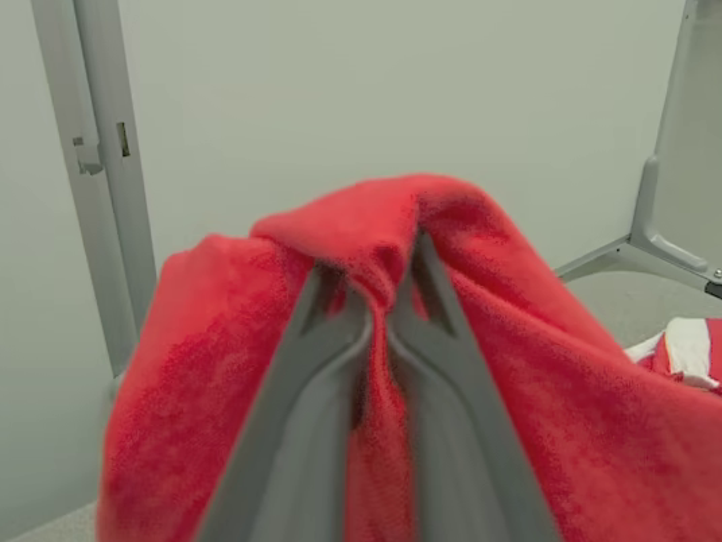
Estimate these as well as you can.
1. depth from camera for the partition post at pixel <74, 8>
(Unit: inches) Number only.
20.5
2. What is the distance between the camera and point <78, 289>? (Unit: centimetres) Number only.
62.2
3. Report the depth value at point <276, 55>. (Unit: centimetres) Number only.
65.2
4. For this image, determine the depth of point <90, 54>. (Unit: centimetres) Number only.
54.3
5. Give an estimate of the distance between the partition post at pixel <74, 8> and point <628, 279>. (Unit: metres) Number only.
0.552
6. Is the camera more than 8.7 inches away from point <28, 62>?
Yes.
